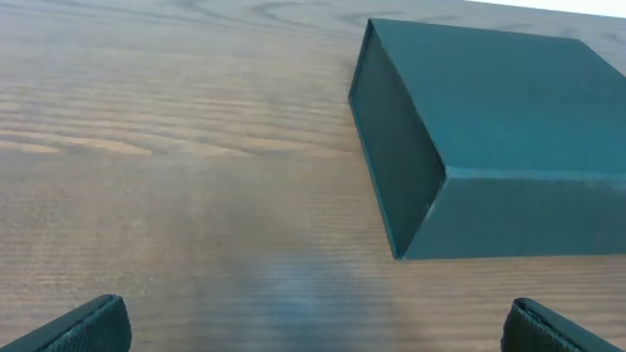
1. What's the camera depth reading for the table at pixel (97, 136)?
Somewhere near 12.1 inches.
2. Of the surface at (77, 108) and the container at pixel (537, 136), is the latter farther from the camera? Write 1 for yes and 0 for no.
0
3. Am I right that the surface at (472, 130) is closer to the camera than the surface at (537, 282), or not? Write 1 for yes and 0 for no.
1
